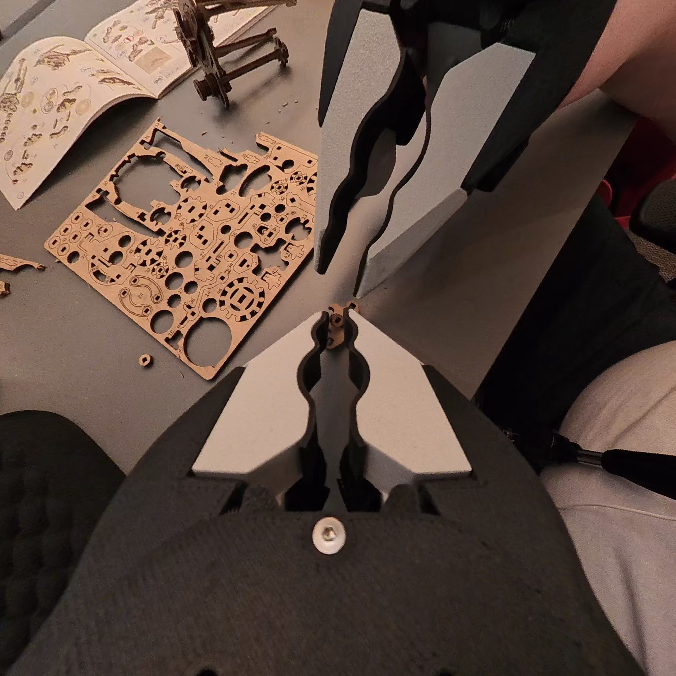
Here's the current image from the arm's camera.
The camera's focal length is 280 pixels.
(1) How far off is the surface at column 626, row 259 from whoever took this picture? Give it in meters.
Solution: 0.272m
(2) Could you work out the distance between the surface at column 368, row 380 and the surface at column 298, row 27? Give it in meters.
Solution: 0.337m
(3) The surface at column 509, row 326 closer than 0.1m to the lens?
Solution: no
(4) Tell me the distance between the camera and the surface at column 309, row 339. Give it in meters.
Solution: 0.109m
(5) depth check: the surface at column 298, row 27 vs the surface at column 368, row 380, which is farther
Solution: the surface at column 298, row 27
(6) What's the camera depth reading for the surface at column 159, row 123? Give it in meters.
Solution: 0.228m
